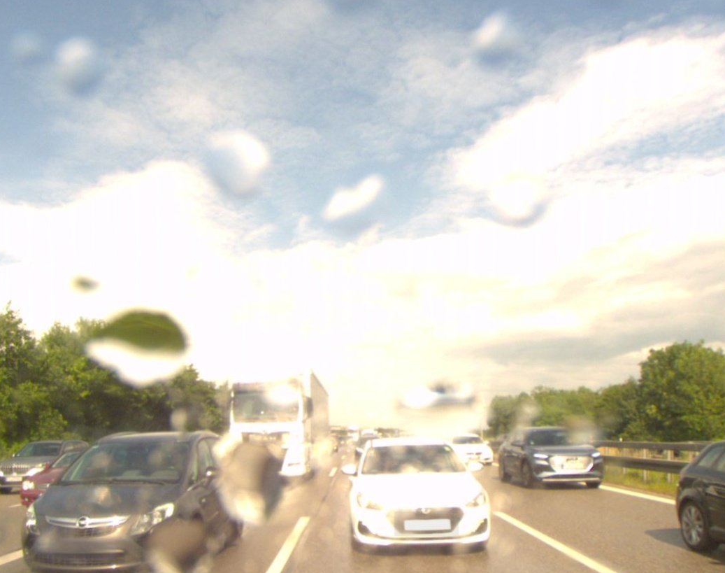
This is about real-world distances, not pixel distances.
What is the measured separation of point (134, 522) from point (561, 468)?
12.7 metres

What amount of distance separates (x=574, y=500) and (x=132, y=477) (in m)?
10.1

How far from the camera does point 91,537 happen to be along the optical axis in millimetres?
5473

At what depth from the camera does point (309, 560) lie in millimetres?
7668

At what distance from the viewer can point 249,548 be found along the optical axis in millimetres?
8700

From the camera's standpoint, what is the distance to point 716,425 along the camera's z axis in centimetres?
6313

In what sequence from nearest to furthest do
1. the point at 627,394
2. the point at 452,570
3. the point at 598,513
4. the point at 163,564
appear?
the point at 163,564 < the point at 452,570 < the point at 598,513 < the point at 627,394

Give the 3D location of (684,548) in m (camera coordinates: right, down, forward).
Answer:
(3.99, 3.25, 7.72)

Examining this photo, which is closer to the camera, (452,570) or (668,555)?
(452,570)

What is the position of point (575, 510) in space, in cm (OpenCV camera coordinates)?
(413, 436, 1214)

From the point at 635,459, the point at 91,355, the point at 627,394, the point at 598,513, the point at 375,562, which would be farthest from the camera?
the point at 627,394

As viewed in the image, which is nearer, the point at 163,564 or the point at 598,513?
the point at 163,564

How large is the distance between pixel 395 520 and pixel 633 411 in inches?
2957

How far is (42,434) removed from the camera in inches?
1263

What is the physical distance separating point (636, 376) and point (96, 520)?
8018 cm

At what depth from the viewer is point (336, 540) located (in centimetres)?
930

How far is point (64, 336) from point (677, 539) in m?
40.7

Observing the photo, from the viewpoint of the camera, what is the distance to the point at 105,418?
4248 cm

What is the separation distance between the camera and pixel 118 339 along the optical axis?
4325 cm

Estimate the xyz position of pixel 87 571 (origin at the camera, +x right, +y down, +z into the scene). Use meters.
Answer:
(-2.66, 2.68, 5.48)

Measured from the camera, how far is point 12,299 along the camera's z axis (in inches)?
1322

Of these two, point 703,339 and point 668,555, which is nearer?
point 668,555

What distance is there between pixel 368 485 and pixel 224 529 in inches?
81.3
